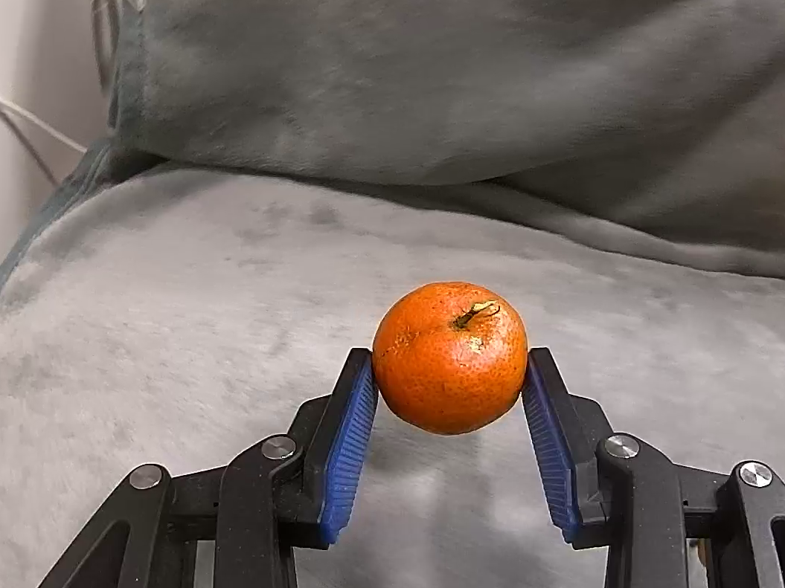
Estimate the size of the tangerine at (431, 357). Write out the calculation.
True size ≈ 3.8 cm
Endpoints: (373, 357), (526, 357)
Size in pixels = 526 - 373 = 153 px
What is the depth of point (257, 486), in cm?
6.6
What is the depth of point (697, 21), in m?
0.171
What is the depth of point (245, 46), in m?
0.174
